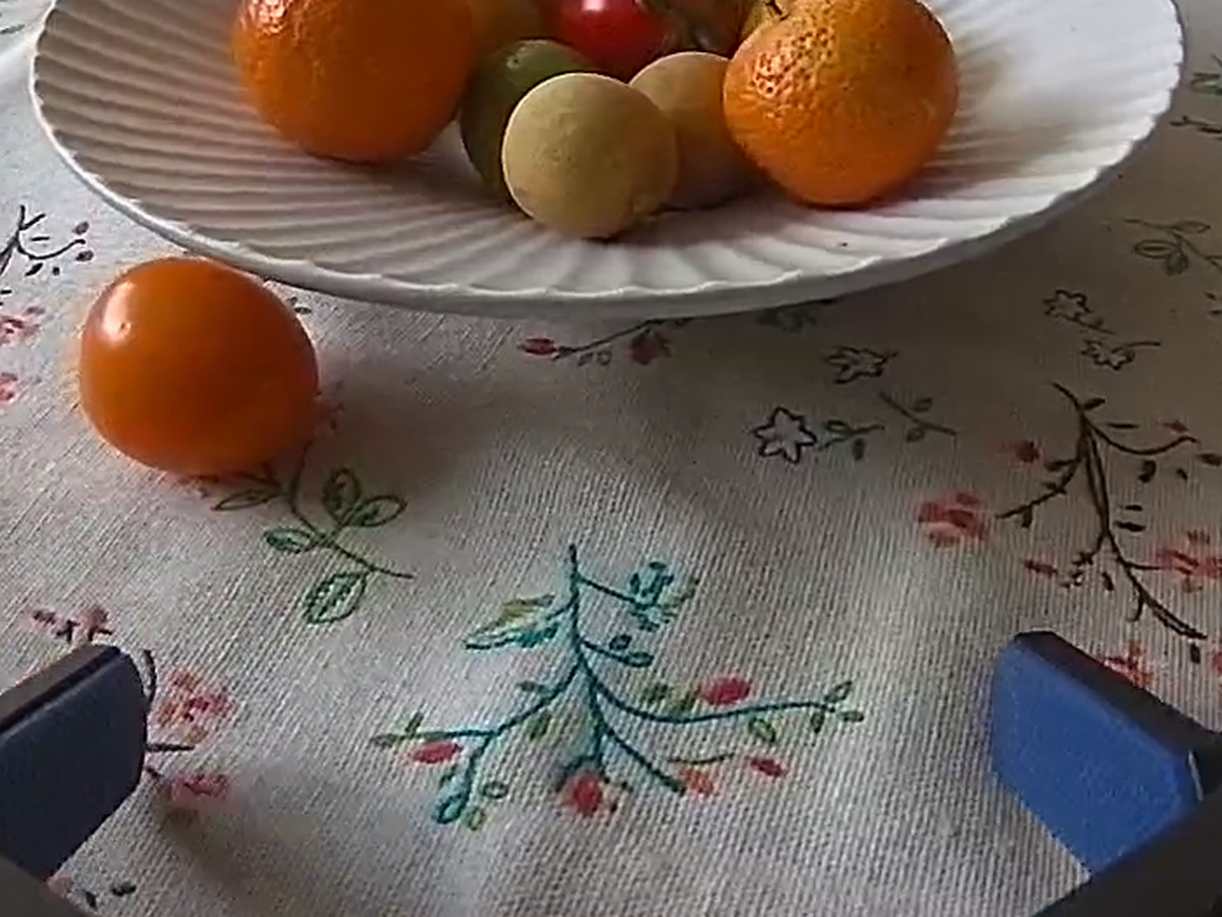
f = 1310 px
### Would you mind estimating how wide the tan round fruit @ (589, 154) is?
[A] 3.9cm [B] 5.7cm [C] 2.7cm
C

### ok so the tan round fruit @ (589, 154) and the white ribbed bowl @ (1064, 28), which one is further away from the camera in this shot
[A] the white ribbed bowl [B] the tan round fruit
A

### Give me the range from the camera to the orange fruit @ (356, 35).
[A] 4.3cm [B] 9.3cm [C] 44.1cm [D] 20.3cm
D

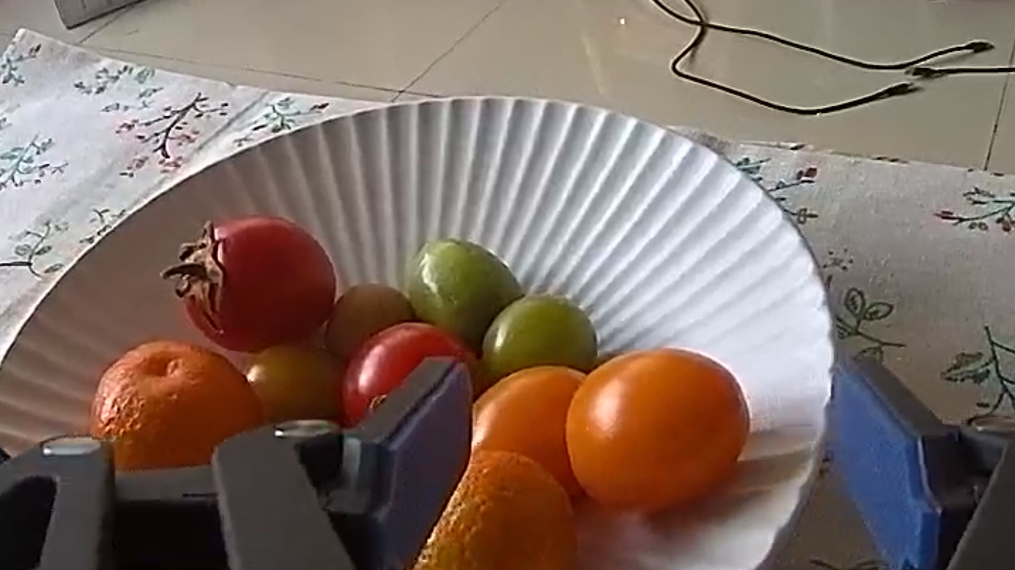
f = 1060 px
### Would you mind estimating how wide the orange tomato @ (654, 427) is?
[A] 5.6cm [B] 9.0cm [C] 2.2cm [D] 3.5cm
D

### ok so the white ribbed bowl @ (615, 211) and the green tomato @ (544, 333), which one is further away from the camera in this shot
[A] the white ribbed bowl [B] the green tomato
A

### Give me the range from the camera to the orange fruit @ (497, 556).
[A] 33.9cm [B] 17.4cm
B

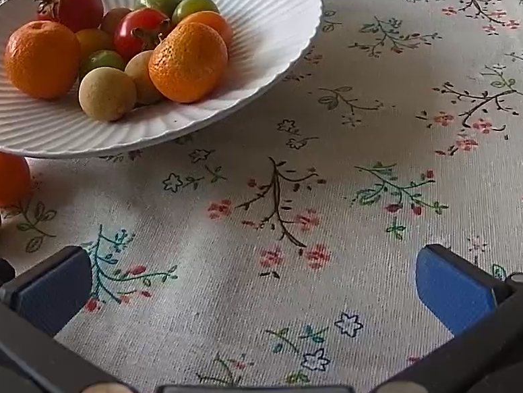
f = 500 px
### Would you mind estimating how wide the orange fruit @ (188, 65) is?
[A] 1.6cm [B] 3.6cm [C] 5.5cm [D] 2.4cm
B

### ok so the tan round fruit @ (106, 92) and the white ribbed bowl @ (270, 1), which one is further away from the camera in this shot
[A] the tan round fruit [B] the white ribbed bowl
B

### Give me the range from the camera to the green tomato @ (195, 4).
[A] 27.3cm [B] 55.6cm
A

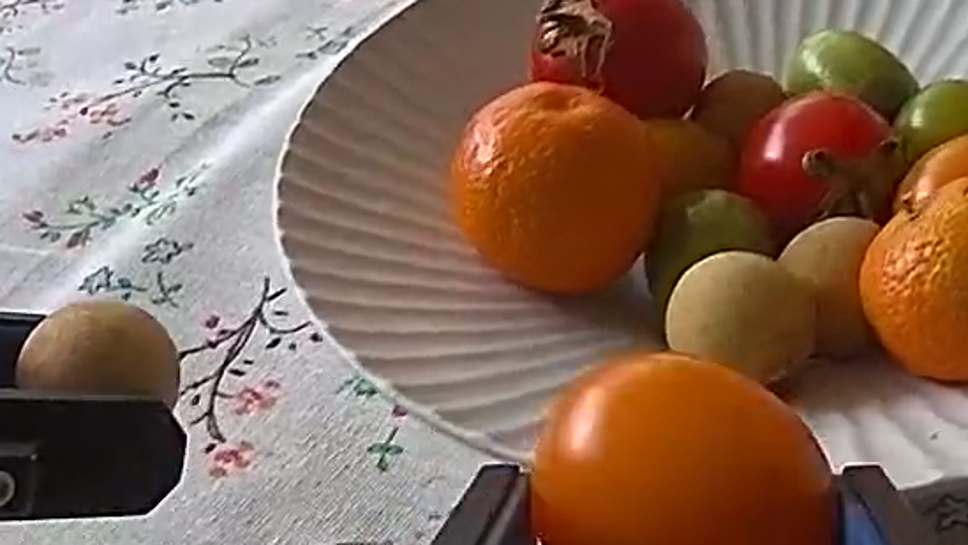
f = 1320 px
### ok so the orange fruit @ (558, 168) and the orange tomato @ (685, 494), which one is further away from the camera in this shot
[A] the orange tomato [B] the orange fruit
B

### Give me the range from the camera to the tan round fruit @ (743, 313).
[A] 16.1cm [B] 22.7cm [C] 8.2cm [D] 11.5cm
B

